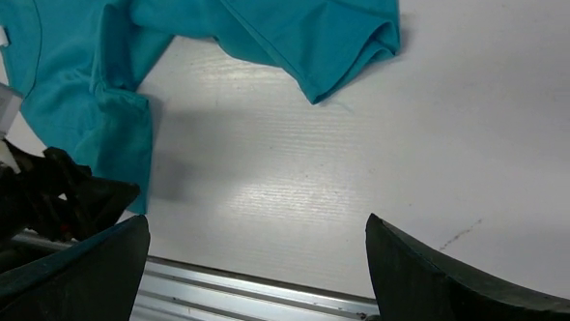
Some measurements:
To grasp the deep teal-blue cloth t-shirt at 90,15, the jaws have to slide left.
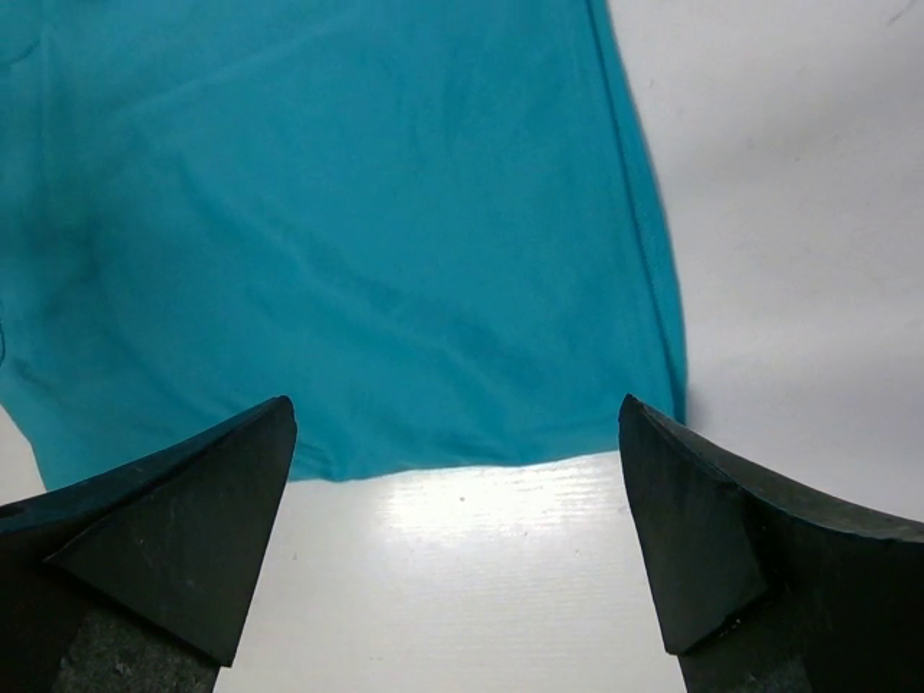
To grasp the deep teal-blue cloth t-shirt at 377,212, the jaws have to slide left.
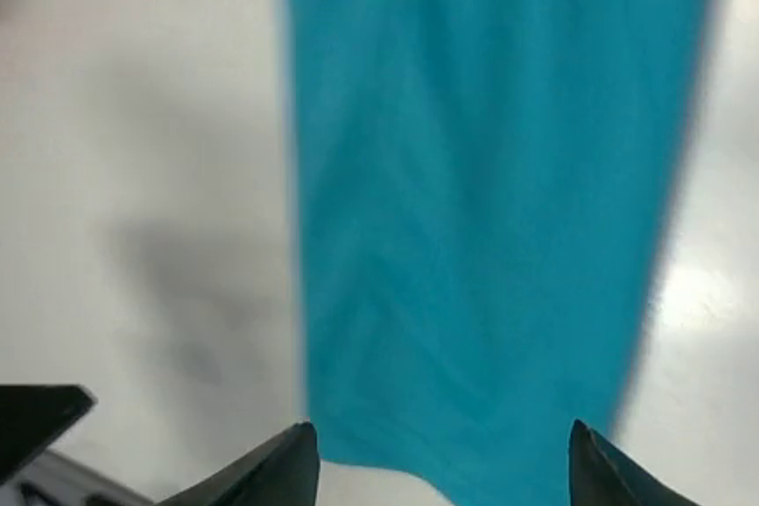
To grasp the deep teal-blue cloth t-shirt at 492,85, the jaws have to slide right.
